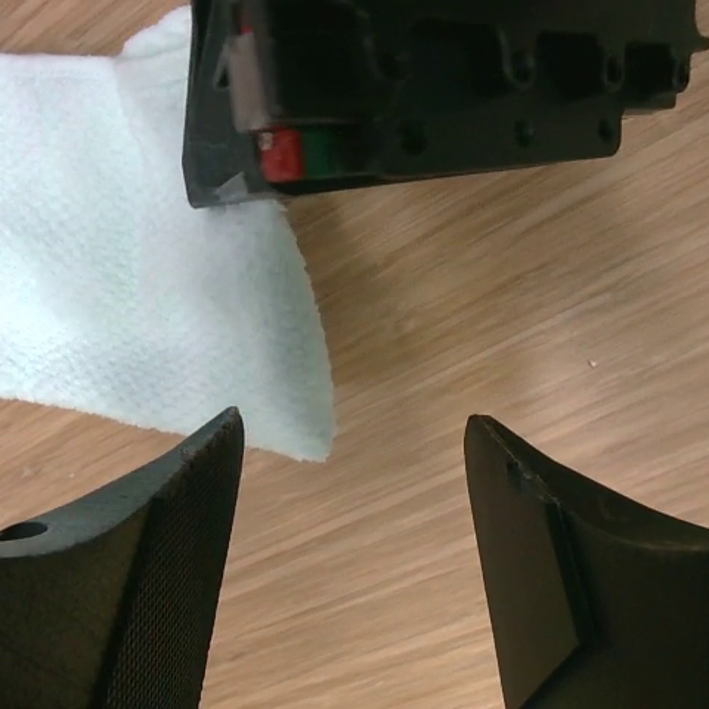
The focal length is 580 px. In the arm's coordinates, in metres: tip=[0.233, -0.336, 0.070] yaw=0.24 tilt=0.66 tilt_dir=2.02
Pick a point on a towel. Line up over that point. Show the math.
Towel: pixel (64, 276)
Spot straight below the gripper: (386, 372)
Offset right in the picture ~ -0.109 m
Offset up in the picture ~ 0.034 m
Picture right, in the arm's axes = (cos(yaw), sin(yaw)) = (cos(0.24), sin(0.24)) = (0.971, 0.238)
Picture up, in the arm's axes = (-sin(yaw), cos(yaw)) = (-0.238, 0.971)
Move = offset right * picture right + offset up * picture up = -0.109 * (0.971, 0.238) + 0.034 * (-0.238, 0.971) = (-0.114, 0.007) m
New position = tip + move = (0.233, -0.336) + (-0.114, 0.007) = (0.119, -0.329) m
Distance to move = sqrt((-0.114)**2 + 0.007**2) = 0.114 m
Lined up before moving (within 0.02 m)? 0.114 >= 0.02, so no
